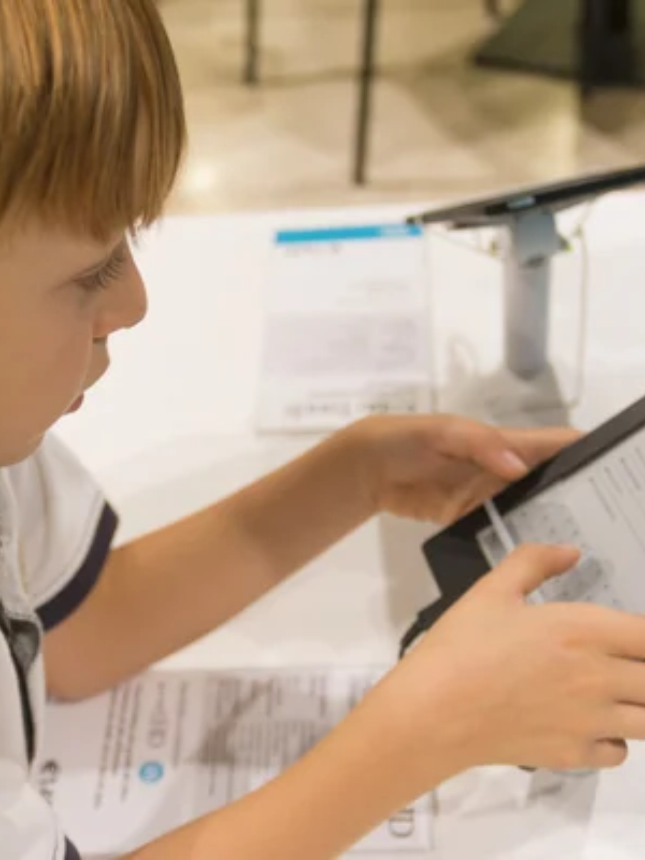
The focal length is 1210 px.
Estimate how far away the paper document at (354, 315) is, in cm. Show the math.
Opposite edges: (332, 227), (332, 430)
Real size ≈ 16.5 cm
Size in pixels = 430 - 227 = 203 px
Depth = focal length · real size / size in pixels = 1210 · 16.5 / 203 = 98.3 cm
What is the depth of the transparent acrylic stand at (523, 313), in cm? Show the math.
Opposite edges: (477, 202), (527, 425)
Real size ≈ 17.4 cm
Size in pixels = √((527 - 477)² + (425 - 202)²) = 229 px
Depth = focal length · real size / size in pixels = 1210 · 17.4 / 229 = 91.9 cm
